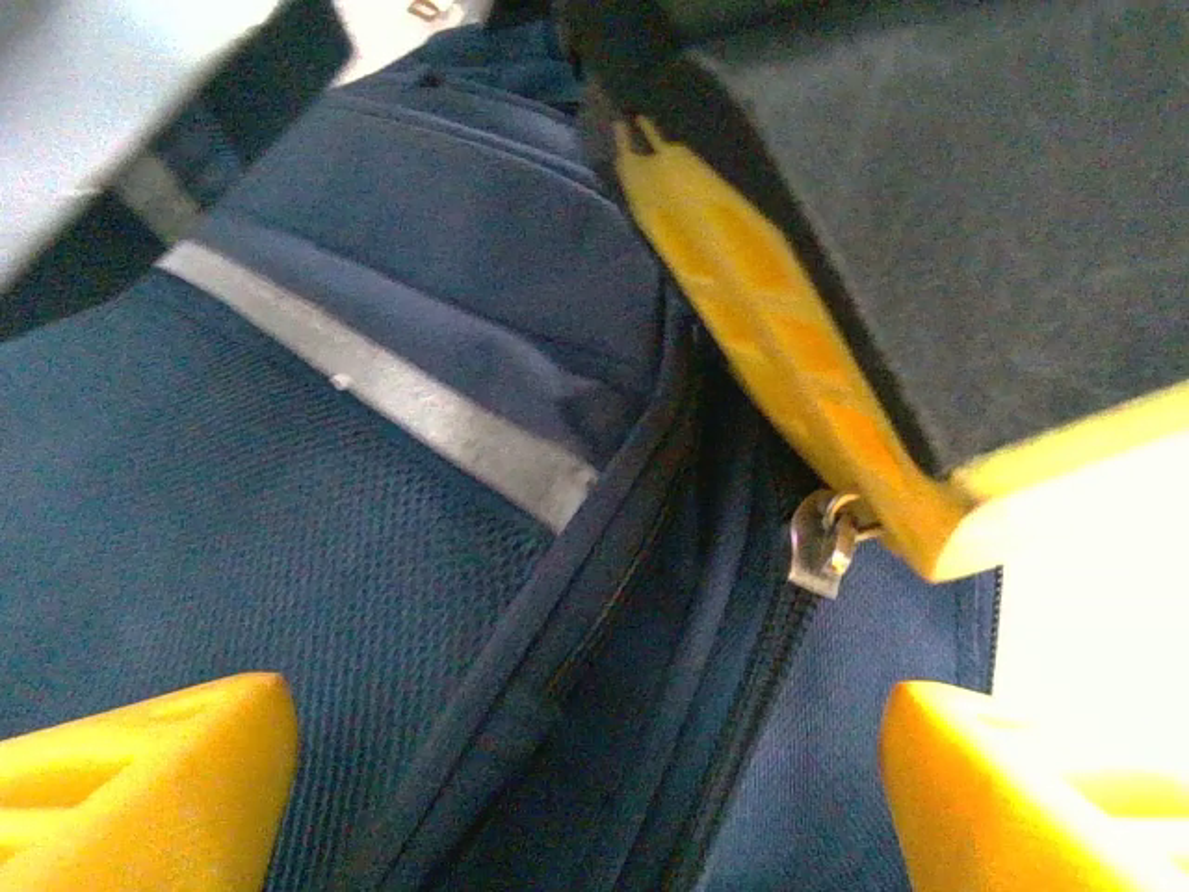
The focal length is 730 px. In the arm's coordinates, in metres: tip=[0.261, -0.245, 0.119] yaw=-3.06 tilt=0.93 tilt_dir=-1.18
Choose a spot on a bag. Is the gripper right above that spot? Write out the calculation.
Bag: pixel (485, 510)
Going straight down, the gripper lands at: (601, 721)
Offset right in the image ~ -0.017 m
Offset up in the image ~ 0.030 m
Image right, in the arm's axes = (cos(yaw), sin(yaw)) = (cos(-3.06), sin(-3.06)) = (-0.997, -0.082)
Image up, in the arm's axes = (-sin(yaw), cos(yaw)) = (0.082, -0.997)
Move = offset right * image right + offset up * image up = -0.017 * (-0.997, -0.082) + 0.030 * (0.082, -0.997) = (0.019, -0.029) m
Goal = tip + move = (0.261, -0.245) + (0.019, -0.029) = (0.280, -0.274) m
Length of the move = sqrt(0.019**2 + (-0.029)**2) = 0.035 m
Lined up (within 0.02 m)? 0.035 >= 0.02, so no
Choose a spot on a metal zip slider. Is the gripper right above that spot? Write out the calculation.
Metal zip slider: pixel (823, 530)
Going straight down, the gripper lands at: (601, 721)
Offset right in the image ~ 0.031 m
Offset up in the image ~ 0.023 m
Image right, in the arm's axes = (cos(yaw), sin(yaw)) = (cos(-3.06), sin(-3.06)) = (-0.997, -0.082)
Image up, in the arm's axes = (-sin(yaw), cos(yaw)) = (0.082, -0.997)
Move = offset right * image right + offset up * image up = 0.031 * (-0.997, -0.082) + 0.023 * (0.082, -0.997) = (-0.029, -0.025) m
Goal = tip + move = (0.261, -0.245) + (-0.029, -0.025) = (0.232, -0.270) m
Length of the move = sqrt((-0.029)**2 + (-0.025)**2) = 0.038 m
Lined up (within 0.02 m)? 0.038 >= 0.02, so no
